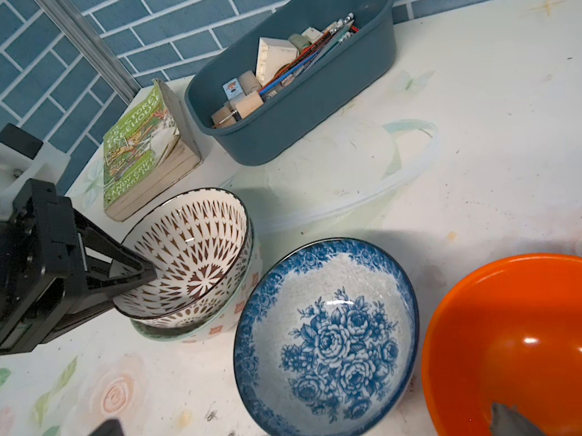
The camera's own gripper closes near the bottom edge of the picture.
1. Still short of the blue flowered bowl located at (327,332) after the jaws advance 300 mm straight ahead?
no
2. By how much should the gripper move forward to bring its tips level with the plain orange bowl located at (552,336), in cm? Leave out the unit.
9.4
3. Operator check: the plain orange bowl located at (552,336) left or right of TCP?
right
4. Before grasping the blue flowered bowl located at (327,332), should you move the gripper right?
yes
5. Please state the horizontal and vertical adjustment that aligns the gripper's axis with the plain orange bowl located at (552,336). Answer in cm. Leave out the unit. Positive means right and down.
(13.4, 5.9)
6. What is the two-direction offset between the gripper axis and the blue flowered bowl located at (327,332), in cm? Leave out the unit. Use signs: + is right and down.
(1.8, 10.3)
